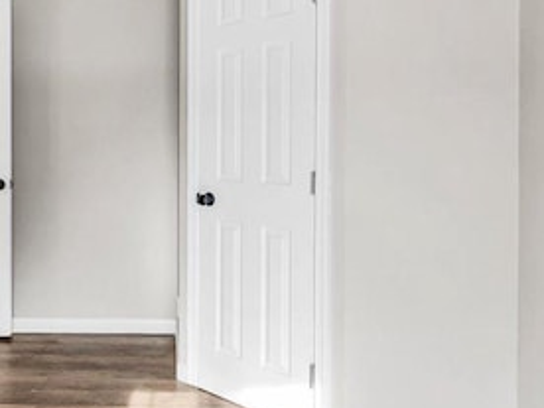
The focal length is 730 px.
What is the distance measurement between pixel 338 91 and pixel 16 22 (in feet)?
7.30

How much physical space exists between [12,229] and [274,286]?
185 centimetres

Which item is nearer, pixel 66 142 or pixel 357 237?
pixel 357 237

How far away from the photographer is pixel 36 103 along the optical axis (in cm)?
421

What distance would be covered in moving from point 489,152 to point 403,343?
0.83 m

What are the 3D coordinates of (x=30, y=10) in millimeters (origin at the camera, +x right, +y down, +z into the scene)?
(-1450, -1165, 4138)

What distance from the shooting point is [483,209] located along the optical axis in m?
3.05

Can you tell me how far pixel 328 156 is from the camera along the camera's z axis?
3040mm

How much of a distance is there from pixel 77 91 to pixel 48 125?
0.27 meters

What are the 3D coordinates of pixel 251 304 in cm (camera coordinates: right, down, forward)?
(-11, 45, 340)

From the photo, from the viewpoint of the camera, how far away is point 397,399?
3.10 metres

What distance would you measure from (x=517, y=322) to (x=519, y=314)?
3 cm

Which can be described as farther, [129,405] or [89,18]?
[89,18]

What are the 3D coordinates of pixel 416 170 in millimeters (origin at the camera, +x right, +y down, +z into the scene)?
(554, -140, 3001)

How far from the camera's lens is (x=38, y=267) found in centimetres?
431

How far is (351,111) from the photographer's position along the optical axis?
296 cm

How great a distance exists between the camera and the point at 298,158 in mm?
3137

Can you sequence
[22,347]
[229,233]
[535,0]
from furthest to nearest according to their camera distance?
[22,347] > [229,233] > [535,0]

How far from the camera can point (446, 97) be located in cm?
299

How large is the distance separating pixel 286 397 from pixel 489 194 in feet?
3.91

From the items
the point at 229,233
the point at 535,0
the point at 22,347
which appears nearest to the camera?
the point at 535,0

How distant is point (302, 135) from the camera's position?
10.2 ft
